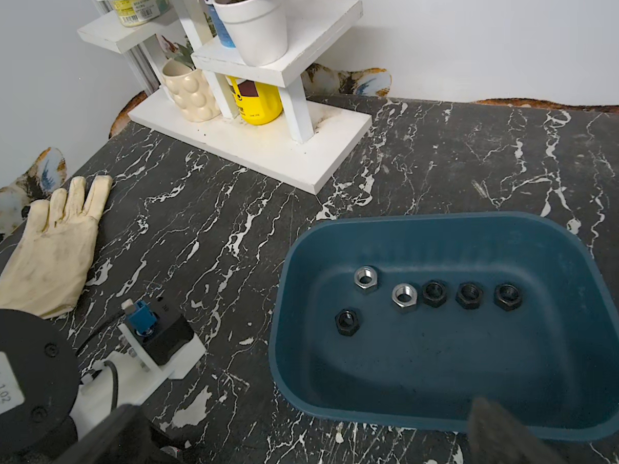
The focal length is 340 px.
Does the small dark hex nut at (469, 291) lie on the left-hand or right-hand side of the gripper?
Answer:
Right
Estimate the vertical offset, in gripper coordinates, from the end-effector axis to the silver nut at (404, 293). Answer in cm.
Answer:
12.2cm down
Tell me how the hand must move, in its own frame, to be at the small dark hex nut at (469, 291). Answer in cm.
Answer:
14.9cm right, 11.0cm down, 20.3cm forward
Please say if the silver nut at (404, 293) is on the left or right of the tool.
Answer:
Right
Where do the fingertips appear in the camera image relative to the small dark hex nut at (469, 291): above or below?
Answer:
Below
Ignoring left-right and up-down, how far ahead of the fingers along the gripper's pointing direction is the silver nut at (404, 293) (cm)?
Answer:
21.5cm
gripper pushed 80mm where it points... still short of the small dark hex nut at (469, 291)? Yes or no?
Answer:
Yes
